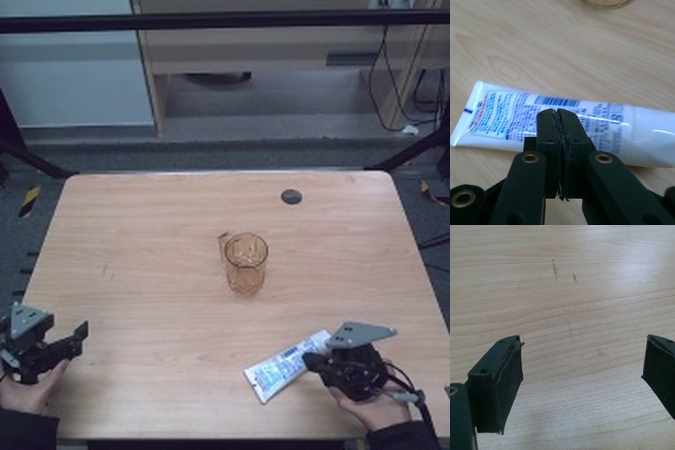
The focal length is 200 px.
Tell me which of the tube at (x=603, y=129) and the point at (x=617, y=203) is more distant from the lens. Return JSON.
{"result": "tube at (x=603, y=129)"}
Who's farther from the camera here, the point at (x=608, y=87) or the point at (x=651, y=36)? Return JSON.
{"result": "point at (x=651, y=36)"}
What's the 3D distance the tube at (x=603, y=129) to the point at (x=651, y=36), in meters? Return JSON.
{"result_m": 0.135}
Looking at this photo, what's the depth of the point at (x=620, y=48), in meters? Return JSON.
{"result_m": 0.202}
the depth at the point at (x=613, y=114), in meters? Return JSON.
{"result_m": 0.126}
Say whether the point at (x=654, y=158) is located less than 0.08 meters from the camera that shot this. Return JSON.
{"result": false}
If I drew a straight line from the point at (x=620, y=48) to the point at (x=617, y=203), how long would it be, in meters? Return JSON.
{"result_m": 0.176}
